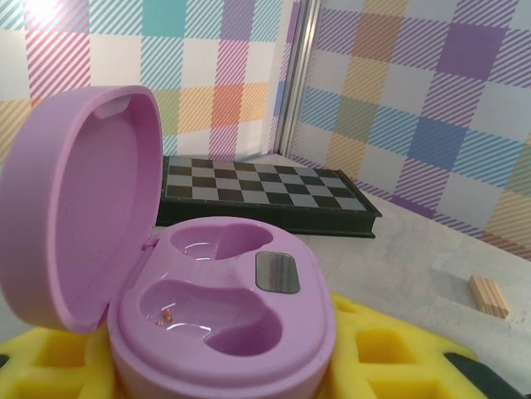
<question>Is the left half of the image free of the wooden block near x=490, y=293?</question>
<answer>yes</answer>
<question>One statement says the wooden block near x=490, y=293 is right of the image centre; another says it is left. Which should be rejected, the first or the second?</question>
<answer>the second</answer>
